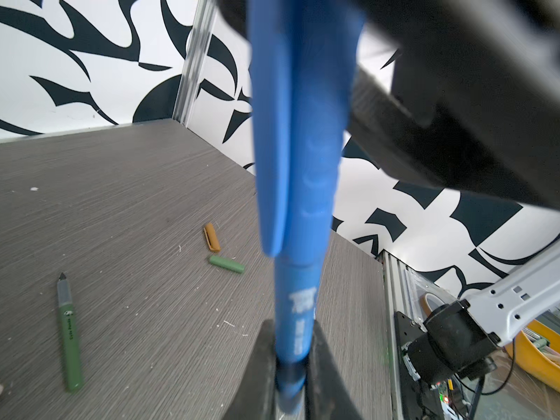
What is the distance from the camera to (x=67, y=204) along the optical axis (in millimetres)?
355

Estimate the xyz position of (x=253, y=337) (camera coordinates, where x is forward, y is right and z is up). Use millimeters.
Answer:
(338, -37, -168)

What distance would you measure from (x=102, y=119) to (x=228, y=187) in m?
0.314

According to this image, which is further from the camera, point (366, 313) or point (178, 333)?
point (366, 313)

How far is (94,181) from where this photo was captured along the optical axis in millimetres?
408

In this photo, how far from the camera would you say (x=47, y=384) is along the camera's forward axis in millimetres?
222

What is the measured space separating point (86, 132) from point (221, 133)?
338 millimetres

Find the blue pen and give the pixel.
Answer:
(298, 302)

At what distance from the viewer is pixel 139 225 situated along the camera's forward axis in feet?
1.261

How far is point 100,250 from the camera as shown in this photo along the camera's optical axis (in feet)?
1.075

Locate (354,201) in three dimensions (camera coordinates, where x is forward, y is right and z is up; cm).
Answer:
(67.7, 21.7, 2.4)

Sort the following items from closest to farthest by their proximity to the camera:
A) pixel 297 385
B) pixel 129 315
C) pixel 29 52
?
pixel 297 385 < pixel 129 315 < pixel 29 52

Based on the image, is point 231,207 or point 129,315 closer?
point 129,315

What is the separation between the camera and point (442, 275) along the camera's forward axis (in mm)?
676

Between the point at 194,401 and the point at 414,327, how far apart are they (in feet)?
1.457

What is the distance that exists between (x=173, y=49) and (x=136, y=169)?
1.142ft

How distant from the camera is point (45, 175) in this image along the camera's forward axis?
373mm

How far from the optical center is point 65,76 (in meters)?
0.437
